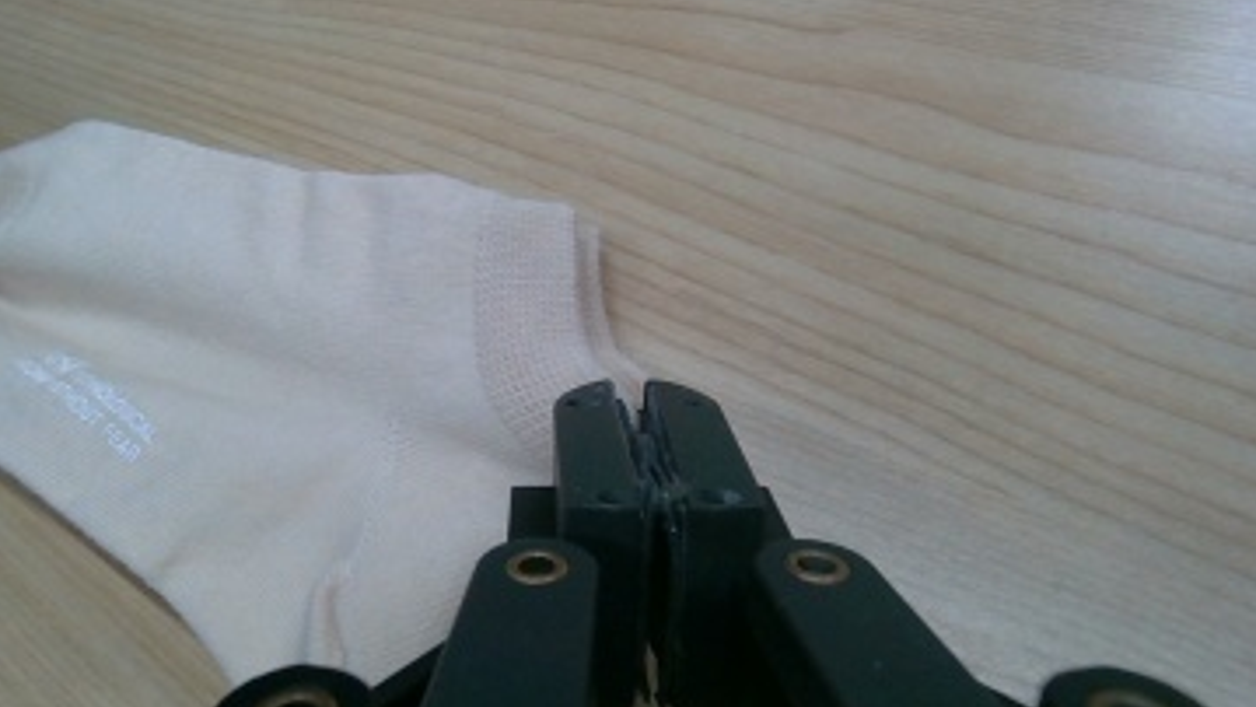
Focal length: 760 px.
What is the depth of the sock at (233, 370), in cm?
13.8
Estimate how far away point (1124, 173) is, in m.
0.13
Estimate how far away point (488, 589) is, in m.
0.07
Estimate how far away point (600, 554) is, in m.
0.08
